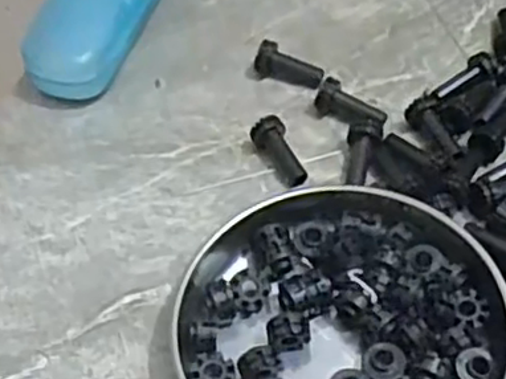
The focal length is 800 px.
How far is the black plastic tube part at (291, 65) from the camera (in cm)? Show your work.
Endpoints: (255, 56), (323, 79)
Physical size ≈ 4.0 cm
Apparent size = √((323 - 255)² + (79 - 56)²) = 72 px
Distance = focal length × physical size / apparent size = 800 × 4.0 / 72 = 44.4 cm
